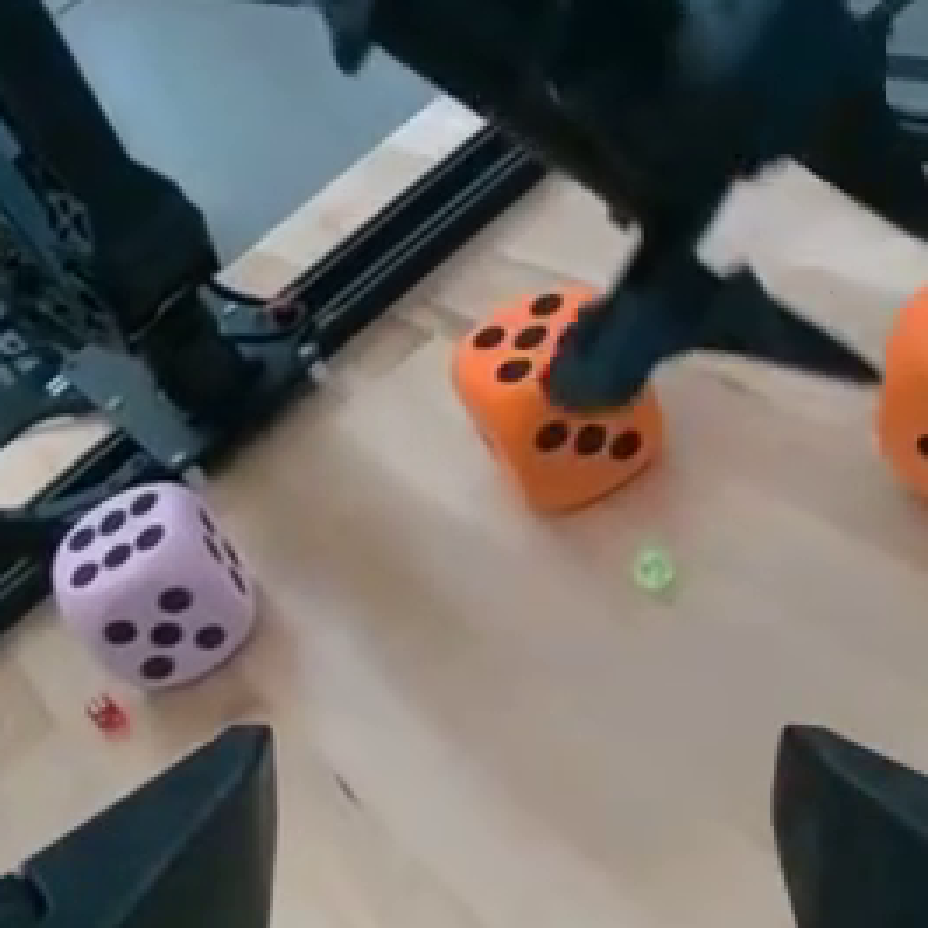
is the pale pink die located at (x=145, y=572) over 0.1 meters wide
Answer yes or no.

no

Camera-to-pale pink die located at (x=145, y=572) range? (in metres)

0.560 meters

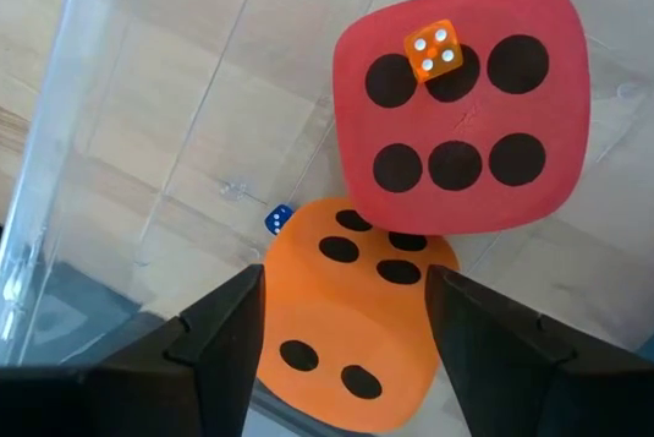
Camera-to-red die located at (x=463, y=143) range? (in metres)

0.131 meters

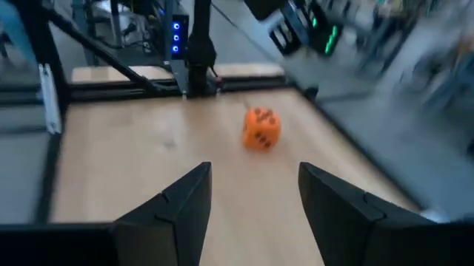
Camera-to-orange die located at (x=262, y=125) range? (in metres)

0.566 meters

